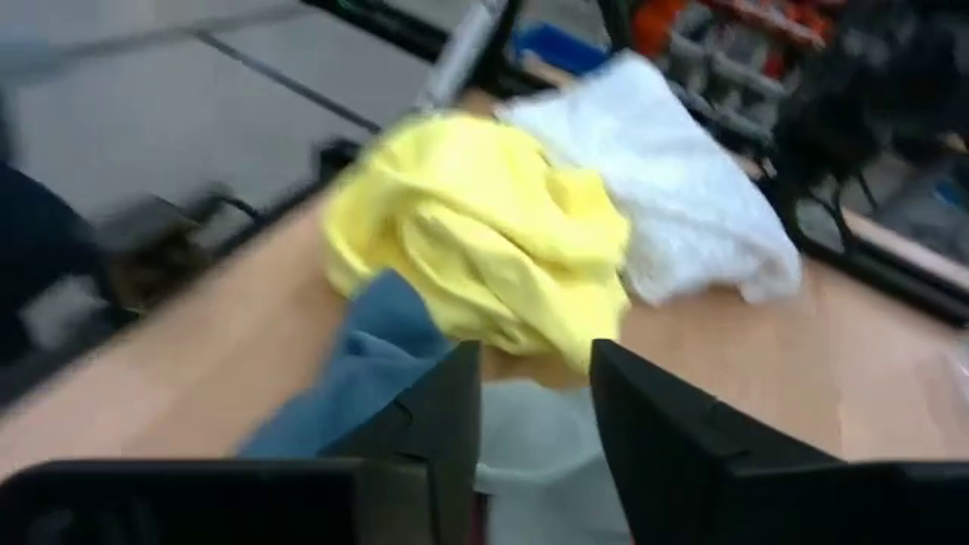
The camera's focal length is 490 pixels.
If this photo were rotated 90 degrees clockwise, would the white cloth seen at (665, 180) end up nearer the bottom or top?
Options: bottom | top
bottom
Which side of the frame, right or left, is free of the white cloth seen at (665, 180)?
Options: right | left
left
